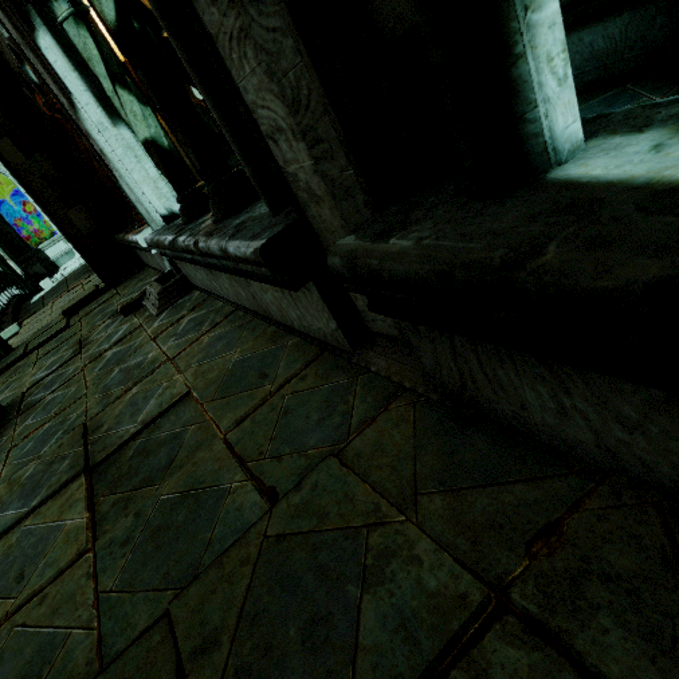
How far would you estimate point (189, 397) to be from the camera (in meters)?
2.86

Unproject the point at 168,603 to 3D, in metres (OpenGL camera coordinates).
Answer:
(-0.60, -0.93, -1.44)

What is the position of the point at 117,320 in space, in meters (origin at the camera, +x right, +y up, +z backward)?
(-3.08, 0.26, -5.74)

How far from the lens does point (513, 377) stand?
124cm

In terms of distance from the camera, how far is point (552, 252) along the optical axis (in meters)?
0.75

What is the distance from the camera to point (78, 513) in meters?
2.27

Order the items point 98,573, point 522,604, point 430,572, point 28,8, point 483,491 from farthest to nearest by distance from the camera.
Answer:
point 28,8
point 98,573
point 483,491
point 430,572
point 522,604

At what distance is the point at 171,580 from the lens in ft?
5.18

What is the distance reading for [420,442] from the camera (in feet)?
5.10

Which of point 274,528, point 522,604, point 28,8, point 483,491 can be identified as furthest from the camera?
point 28,8

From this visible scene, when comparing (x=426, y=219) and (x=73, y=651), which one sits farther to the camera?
(x=73, y=651)

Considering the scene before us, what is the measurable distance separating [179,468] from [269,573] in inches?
42.6

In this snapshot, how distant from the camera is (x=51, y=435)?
347 centimetres

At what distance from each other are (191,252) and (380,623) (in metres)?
2.56

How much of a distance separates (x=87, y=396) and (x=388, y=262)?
3.68 metres

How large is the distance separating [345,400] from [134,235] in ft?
15.6

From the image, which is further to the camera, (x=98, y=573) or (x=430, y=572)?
(x=98, y=573)

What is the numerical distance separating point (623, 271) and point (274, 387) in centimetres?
193

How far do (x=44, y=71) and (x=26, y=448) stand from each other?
3.51 m

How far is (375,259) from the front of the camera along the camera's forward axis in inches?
44.1

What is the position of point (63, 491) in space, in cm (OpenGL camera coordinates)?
(-173, -96, -255)

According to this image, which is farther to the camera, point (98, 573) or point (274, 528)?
point (98, 573)

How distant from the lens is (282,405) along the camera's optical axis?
2.23 m
